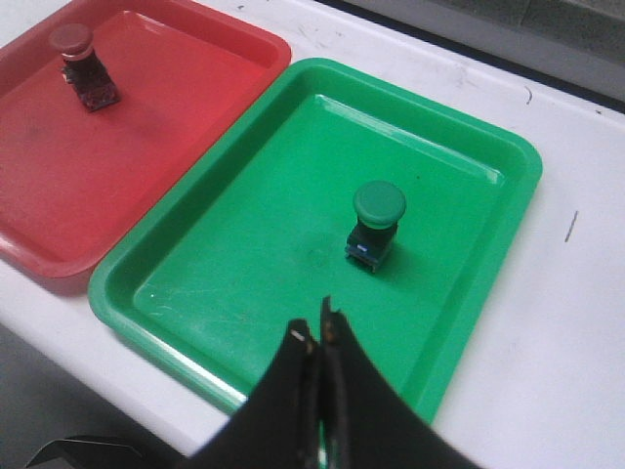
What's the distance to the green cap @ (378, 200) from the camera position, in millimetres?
344 millimetres.
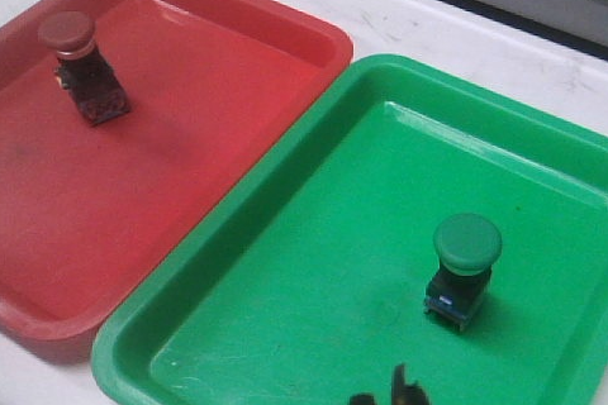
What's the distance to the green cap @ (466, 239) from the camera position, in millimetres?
343 millimetres.
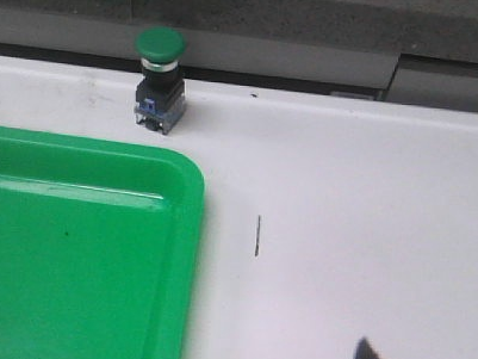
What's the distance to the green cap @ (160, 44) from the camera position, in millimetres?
440 millimetres.
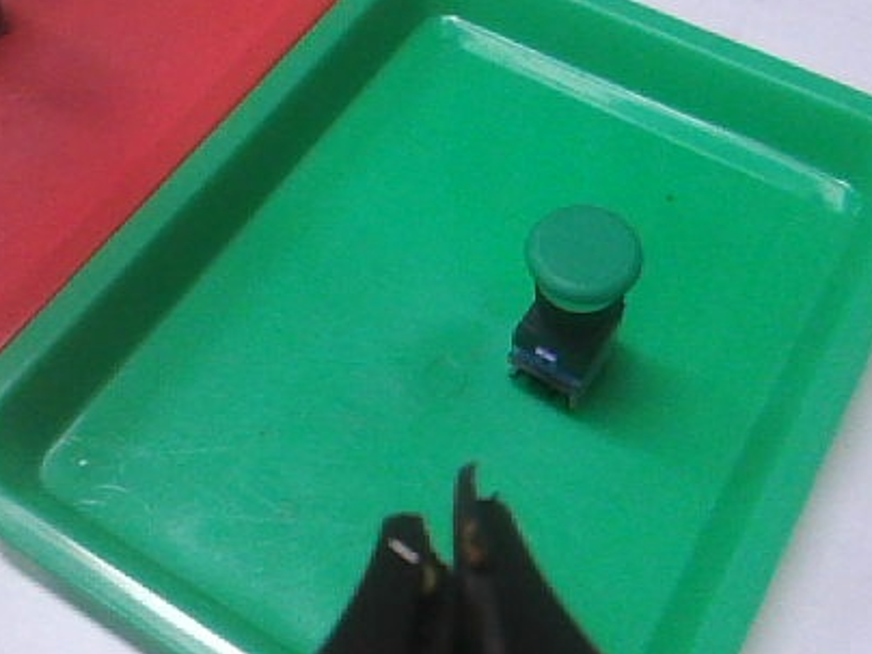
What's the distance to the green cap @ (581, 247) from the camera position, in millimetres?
343 millimetres.
